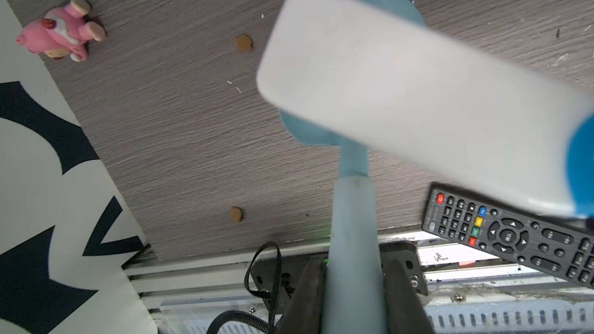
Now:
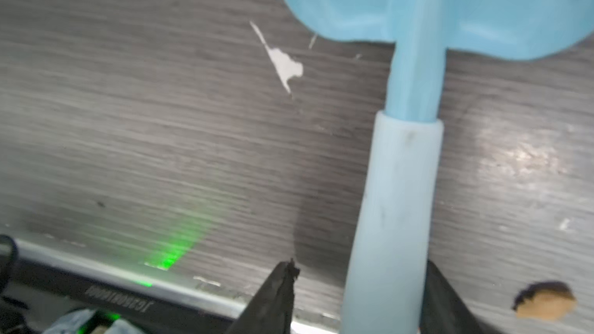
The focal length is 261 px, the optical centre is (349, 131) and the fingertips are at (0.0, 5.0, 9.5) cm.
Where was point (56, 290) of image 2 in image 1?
[298, 261]
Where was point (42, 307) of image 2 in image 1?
[294, 272]
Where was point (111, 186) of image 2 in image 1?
[310, 205]
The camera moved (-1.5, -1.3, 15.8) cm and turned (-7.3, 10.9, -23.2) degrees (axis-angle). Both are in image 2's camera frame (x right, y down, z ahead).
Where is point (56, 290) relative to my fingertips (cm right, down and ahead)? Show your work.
Match in image 1: (298, 261)
Lens distortion: small
Corrected for the turn = (298, 261) rotated by (7.3, -10.9, 23.2) degrees = (206, 190)
Shift in x = 206 - 56 = 150 px
Pixels from centre = 206 - 349 = -143 px
Depth = (focal length * move right - pixels from centre * move ahead) / shift = (261 * (-1.5) - (-143) * 15.8) / 150 = (-391.5 - (-2259.4)) / 150 = 1867.9 / 150 = 12.5 cm
Right of the camera ≈ -14.1 cm
Down from the camera ≈ 7.2 cm
From the fingertips = (right, down, depth) - fingertips = (-14.1, 7.2, 12.5) - (0.0, 5.0, 9.5) = (-14.1, 2.2, 3.0) cm
Is that point where the fingertips would close? no
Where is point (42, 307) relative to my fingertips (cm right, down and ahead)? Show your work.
Match in image 1: (294, 272)
Lens distortion: small
Corrected for the turn = (294, 272) rotated by (7.3, -10.9, 23.2) degrees = (198, 198)
Shift in x = 198 - 42 = 156 px
Pixels from centre = 198 - 349 = -151 px
Depth = (focal length * move right - pixels from centre * move ahead) / shift = (261 * (-1.5) - (-151) * 15.8) / 156 = (-391.5 - (-2385.8)) / 156 = 1994.3 / 156 = 12.8 cm
Right of the camera ≈ -15.1 cm
Down from the camera ≈ 8.1 cm
From the fingertips = (right, down, depth) - fingertips = (-15.1, 8.1, 12.8) - (0.0, 5.0, 9.5) = (-15.1, 3.1, 3.3) cm
Is that point where the fingertips would close? no
